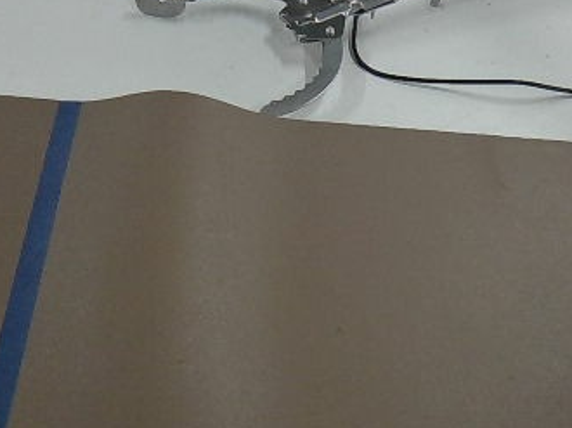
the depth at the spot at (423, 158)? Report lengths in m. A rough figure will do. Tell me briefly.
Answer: Looks like 0.38 m.
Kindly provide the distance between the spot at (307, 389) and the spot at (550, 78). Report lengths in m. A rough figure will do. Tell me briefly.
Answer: It's about 0.39 m.
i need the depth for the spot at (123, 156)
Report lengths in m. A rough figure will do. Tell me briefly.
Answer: Approximately 0.36 m.
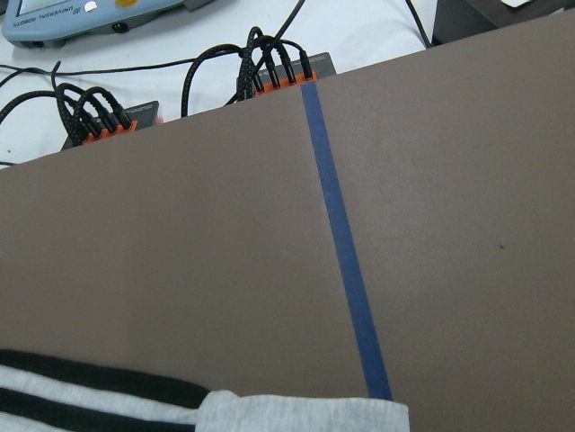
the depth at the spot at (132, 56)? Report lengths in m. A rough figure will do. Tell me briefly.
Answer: Looks like 0.48 m.
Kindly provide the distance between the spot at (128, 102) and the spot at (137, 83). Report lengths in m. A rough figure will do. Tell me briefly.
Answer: It's about 0.03 m.
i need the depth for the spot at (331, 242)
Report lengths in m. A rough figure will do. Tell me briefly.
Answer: Approximately 0.23 m.
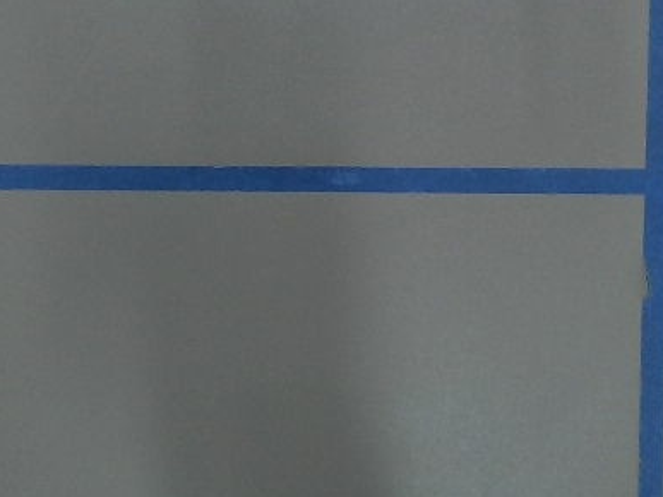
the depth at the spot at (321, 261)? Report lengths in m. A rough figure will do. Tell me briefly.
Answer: Looks like 0.31 m.
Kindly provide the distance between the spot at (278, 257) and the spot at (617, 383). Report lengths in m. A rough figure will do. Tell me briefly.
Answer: It's about 0.14 m.
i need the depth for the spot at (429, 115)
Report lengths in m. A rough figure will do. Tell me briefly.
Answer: Approximately 0.30 m.
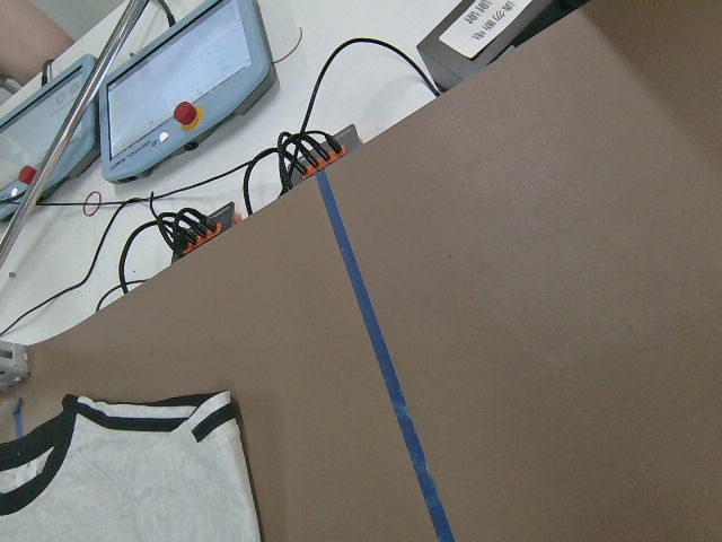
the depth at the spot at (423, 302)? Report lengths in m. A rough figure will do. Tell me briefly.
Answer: Looks like 0.38 m.
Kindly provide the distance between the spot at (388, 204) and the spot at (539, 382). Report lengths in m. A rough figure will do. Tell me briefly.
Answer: It's about 0.18 m.
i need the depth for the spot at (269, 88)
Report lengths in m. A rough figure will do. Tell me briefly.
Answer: Approximately 0.69 m.
